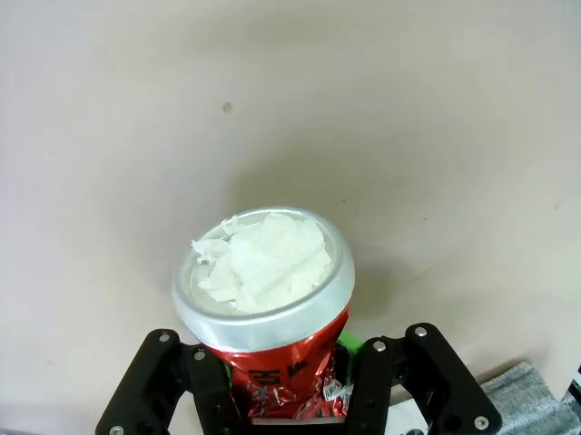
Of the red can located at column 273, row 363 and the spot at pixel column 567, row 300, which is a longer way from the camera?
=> The spot at pixel column 567, row 300
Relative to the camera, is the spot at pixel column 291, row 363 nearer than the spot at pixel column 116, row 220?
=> Yes
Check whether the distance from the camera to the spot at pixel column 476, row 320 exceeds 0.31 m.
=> No
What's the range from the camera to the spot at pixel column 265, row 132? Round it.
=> 0.13 m
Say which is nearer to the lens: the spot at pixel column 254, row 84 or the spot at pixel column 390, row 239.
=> The spot at pixel column 254, row 84
